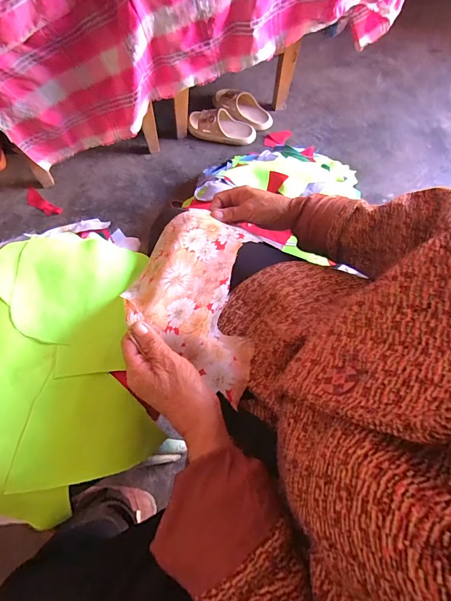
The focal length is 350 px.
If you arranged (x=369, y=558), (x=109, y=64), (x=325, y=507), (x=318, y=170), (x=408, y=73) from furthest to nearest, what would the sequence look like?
(x=408, y=73) → (x=318, y=170) → (x=109, y=64) → (x=325, y=507) → (x=369, y=558)

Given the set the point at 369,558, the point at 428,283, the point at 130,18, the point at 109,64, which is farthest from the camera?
the point at 109,64

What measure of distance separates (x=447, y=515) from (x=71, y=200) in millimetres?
1021

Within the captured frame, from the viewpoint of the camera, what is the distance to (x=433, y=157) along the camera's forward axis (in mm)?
1058

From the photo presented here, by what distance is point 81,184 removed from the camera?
38.20 inches

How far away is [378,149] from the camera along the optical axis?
1059 millimetres

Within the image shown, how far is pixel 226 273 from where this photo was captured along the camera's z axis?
43.0 centimetres

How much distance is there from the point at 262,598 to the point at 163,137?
3.481 ft

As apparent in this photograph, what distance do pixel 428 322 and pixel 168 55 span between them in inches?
28.46

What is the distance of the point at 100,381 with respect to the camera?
1.287 feet

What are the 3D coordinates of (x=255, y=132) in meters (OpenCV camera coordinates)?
(0.088, -0.537, 1.034)

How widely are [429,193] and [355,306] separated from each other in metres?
0.221

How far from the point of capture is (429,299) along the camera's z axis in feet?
0.872

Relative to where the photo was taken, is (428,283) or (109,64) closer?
(428,283)

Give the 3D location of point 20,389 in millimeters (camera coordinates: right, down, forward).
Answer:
(-230, 95, 382)

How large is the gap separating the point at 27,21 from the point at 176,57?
300 mm

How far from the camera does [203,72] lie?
2.372 feet

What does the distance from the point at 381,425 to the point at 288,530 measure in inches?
5.63

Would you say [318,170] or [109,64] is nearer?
[109,64]

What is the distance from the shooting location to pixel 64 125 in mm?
752

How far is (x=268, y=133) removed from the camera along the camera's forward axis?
105.2 cm

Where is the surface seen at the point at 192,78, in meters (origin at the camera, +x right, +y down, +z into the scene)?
(-0.080, -0.525, 0.730)

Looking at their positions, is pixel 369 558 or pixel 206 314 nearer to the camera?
pixel 369 558
